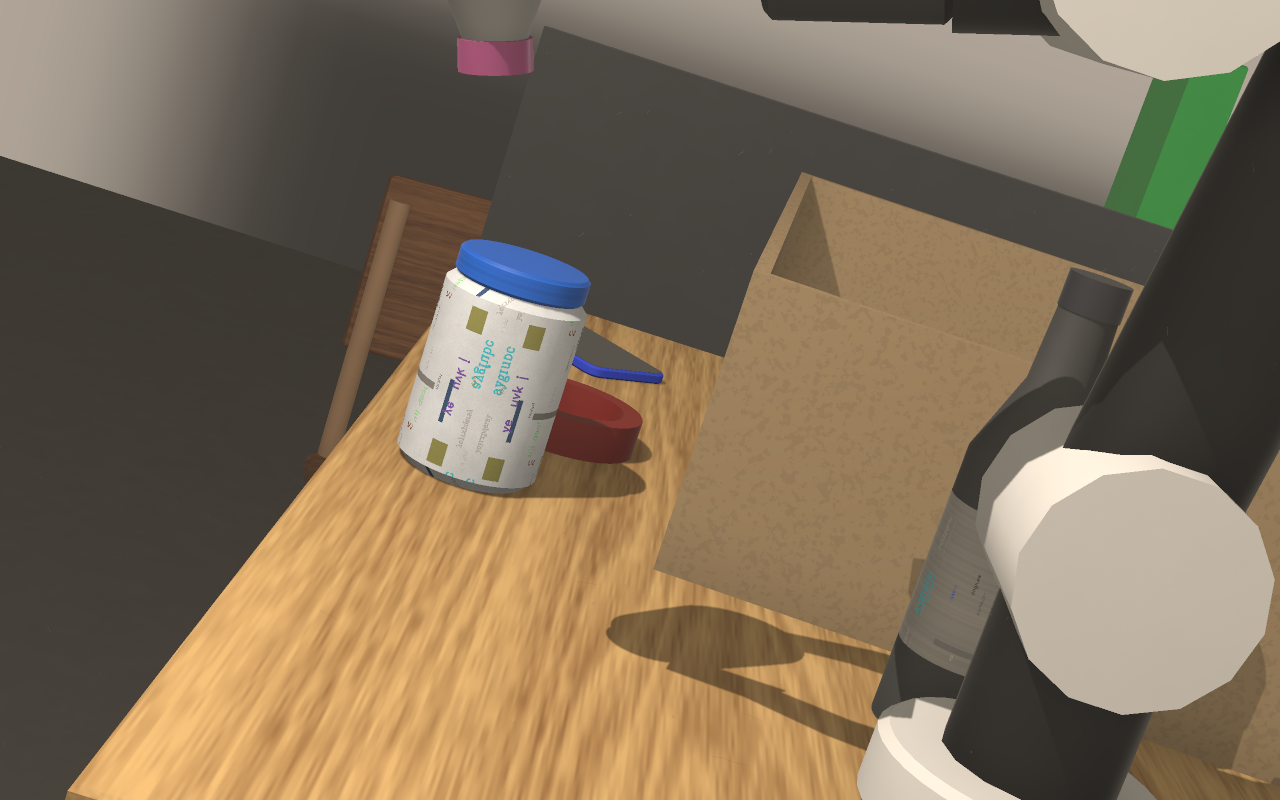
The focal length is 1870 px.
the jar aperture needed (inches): 3.1
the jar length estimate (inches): 5.4
